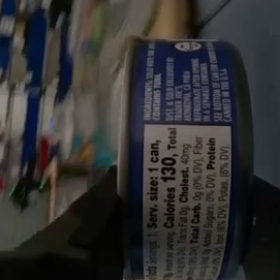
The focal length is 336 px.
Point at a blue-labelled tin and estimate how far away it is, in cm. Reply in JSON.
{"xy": [179, 159], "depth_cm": 8.3}
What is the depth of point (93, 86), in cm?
38.9
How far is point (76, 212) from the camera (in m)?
0.07
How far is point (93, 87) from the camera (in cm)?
38.9
